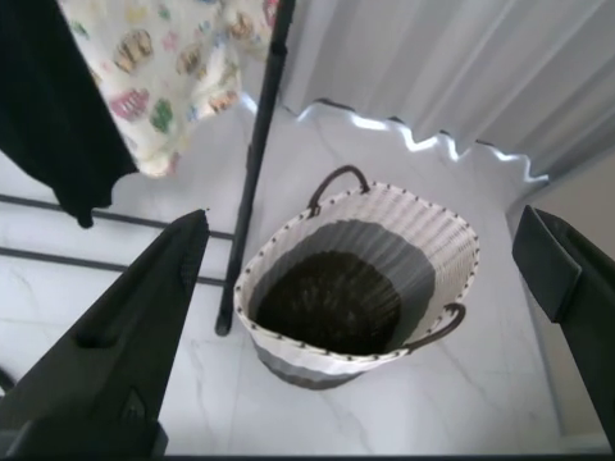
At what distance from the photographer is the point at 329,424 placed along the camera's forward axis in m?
1.06

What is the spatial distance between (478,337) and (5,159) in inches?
57.07

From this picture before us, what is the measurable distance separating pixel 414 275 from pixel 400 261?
0.05 meters

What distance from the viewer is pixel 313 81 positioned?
133.7 centimetres

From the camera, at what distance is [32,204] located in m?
1.11

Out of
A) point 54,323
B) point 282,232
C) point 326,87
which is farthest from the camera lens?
point 326,87

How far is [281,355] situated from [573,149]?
1.39 meters

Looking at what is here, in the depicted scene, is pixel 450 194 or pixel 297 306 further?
pixel 450 194

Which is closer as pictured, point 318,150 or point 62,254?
point 62,254

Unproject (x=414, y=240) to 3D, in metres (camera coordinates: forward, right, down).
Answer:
(0.993, 0.260, 0.023)

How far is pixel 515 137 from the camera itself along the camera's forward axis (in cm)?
157.6

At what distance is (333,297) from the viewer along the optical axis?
1.19m

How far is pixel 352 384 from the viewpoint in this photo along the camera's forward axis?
43.97 inches

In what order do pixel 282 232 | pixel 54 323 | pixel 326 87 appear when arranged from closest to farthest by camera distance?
1. pixel 282 232
2. pixel 54 323
3. pixel 326 87

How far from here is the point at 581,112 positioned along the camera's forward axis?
1.40 meters

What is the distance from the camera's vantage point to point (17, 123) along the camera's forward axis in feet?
1.87

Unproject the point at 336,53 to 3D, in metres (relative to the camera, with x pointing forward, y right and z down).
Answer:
(1.300, 0.092, -0.561)

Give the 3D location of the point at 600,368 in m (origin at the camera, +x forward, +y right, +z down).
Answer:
(0.128, 0.096, 0.045)

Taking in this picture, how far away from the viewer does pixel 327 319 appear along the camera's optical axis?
116.0 centimetres

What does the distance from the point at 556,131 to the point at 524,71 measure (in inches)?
14.74

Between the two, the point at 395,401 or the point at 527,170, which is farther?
the point at 527,170

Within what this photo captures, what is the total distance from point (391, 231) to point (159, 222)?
63.8 cm

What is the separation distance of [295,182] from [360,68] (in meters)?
0.44
